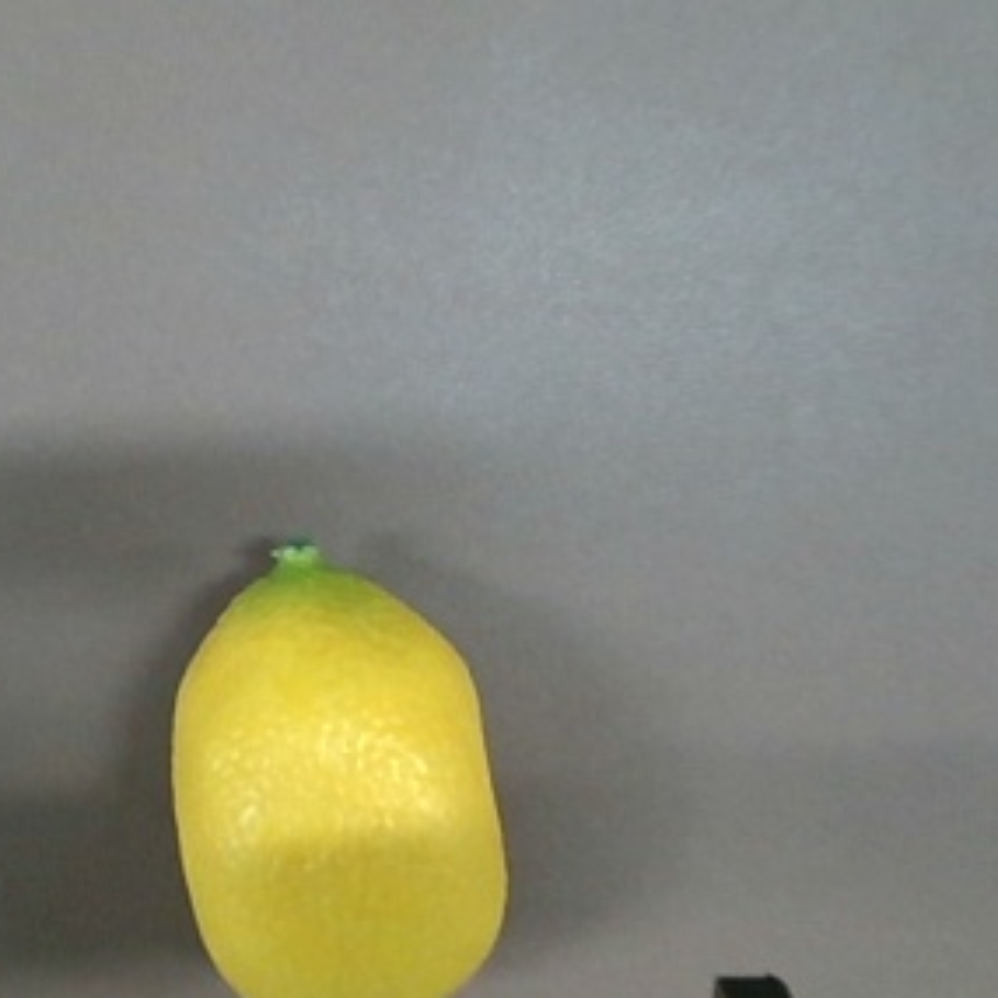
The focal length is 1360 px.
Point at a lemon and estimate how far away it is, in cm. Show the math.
Location: (334, 803)
Edge pixels: (174, 822), (488, 765)
Size in the image = √((488 - 174)² + (822 - 765)²) = 319 px
Real size ≈ 5.5 cm
Distance = focal length · real size / size in the image = 1360 · 5.5 / 319 = 23.4 cm
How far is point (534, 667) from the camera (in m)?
0.281
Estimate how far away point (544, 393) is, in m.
0.276
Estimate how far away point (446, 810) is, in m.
0.229
